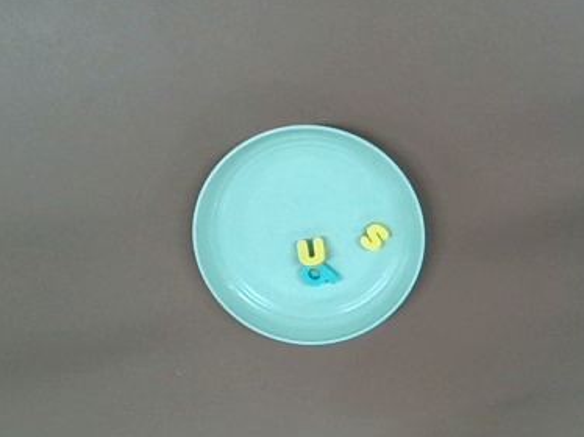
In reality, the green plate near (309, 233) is 20.0 cm wide.
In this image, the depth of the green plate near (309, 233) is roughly 53.4 cm.
